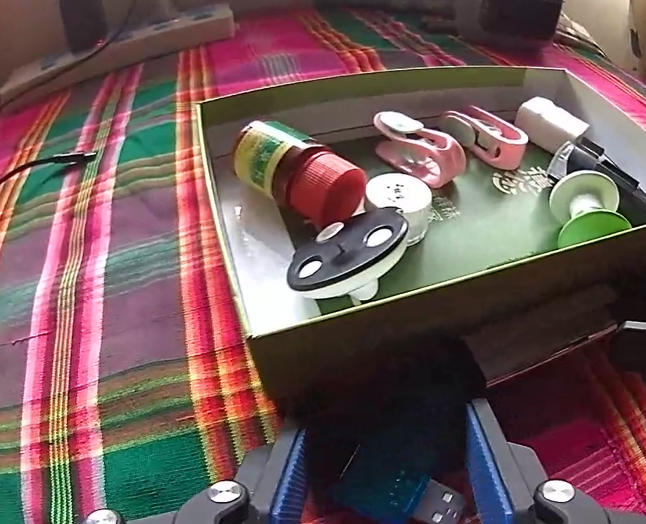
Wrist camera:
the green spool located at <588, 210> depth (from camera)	153 mm.
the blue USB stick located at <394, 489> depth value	102 mm.
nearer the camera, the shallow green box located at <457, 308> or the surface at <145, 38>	The shallow green box located at <457, 308>.
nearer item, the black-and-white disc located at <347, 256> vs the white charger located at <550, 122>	The black-and-white disc.
